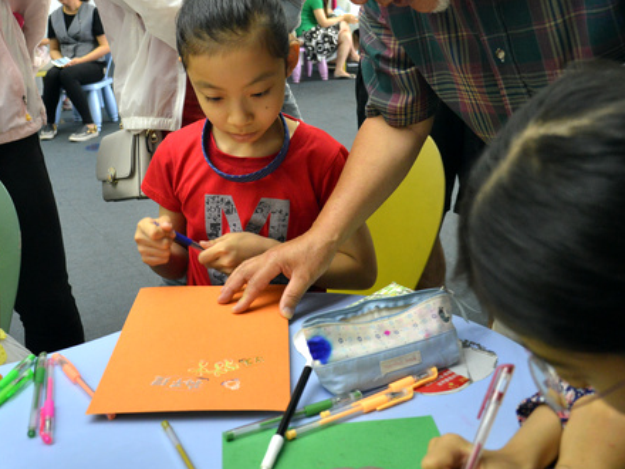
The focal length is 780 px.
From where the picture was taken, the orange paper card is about 94.6 centimetres away.
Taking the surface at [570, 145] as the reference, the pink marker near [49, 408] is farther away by 27.6 centimetres.
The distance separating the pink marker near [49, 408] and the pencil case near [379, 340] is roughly 38.4 centimetres.
